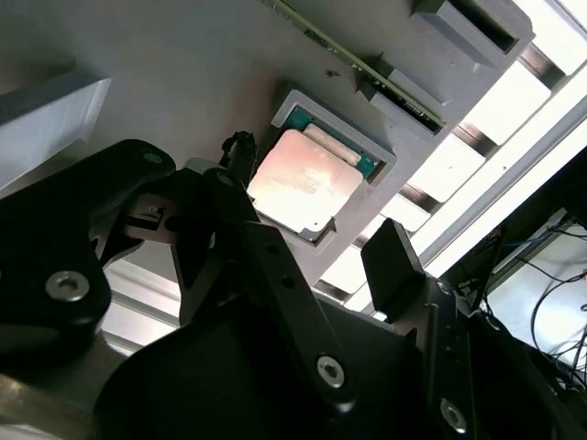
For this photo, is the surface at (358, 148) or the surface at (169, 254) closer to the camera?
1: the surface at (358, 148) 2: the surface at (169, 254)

1

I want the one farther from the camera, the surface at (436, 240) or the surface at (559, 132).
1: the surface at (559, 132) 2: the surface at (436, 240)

2

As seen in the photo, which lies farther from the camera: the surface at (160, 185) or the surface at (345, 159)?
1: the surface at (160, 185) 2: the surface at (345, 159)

2

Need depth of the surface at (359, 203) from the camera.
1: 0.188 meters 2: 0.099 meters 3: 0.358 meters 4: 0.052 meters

1

